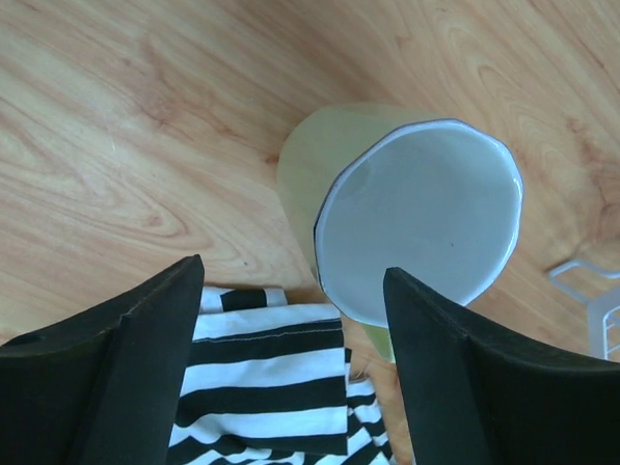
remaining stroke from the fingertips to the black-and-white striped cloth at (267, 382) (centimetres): 0.6
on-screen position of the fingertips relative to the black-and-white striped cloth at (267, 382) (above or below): above
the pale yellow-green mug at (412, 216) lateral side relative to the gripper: right
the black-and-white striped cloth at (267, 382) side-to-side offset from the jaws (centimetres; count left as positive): 1.7
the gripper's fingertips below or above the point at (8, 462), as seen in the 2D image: above
